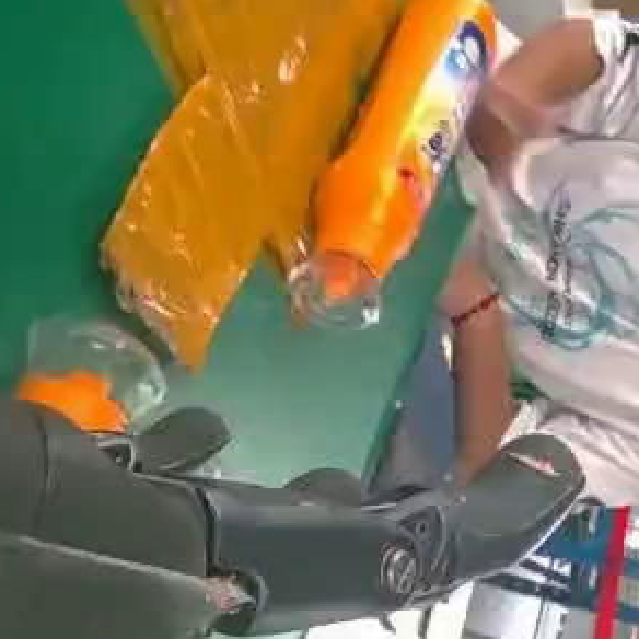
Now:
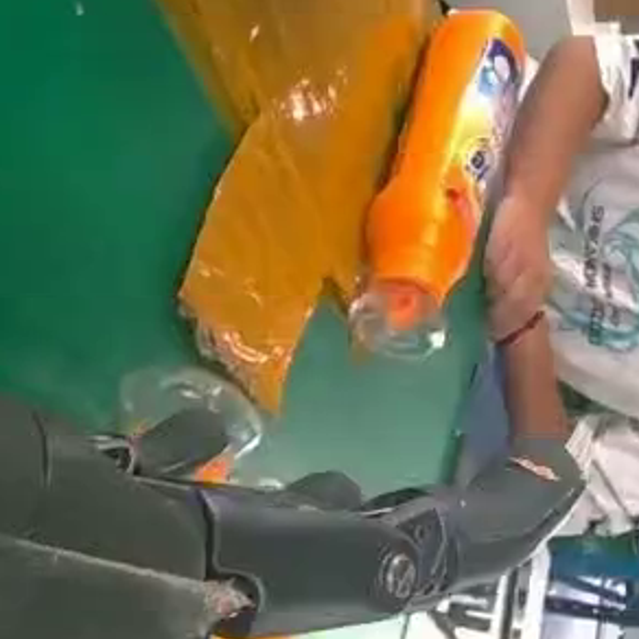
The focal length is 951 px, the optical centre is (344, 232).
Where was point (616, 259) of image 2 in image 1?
[577, 256]
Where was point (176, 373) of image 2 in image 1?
[88, 323]
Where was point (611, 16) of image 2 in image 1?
[607, 3]
